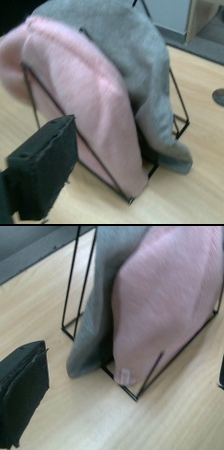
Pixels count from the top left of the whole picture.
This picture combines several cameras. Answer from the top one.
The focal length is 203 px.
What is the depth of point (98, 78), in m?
0.17
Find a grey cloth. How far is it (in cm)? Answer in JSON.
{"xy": [130, 46], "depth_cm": 19.8}
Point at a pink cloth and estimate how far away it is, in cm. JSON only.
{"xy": [83, 93], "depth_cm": 16.5}
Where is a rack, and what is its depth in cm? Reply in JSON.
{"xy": [130, 200], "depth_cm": 25.8}
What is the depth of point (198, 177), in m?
0.28
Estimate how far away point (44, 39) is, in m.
0.15
